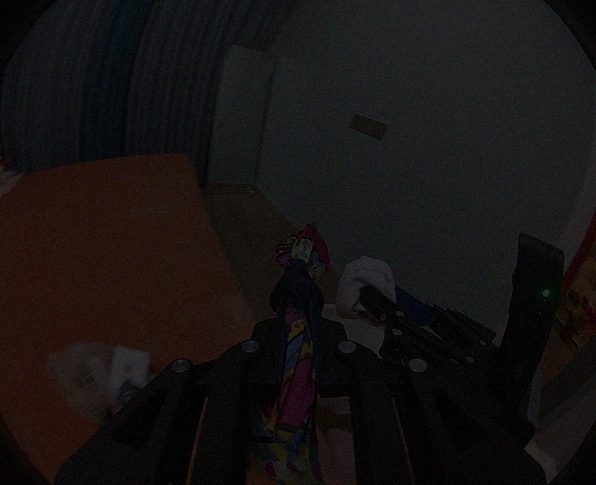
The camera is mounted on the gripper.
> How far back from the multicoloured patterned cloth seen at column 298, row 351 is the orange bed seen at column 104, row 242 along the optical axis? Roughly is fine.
16 inches
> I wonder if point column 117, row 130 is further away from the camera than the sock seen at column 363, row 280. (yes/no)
yes
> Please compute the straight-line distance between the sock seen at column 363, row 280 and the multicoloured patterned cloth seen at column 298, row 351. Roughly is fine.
5 inches
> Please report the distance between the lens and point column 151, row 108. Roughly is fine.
52 inches
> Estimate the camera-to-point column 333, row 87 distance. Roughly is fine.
47 inches
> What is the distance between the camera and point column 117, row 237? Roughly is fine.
21 inches
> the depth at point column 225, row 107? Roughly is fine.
66 inches
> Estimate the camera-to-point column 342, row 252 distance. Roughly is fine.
53 inches
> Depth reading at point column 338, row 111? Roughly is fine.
47 inches
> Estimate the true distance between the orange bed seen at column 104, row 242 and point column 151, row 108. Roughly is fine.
57 inches
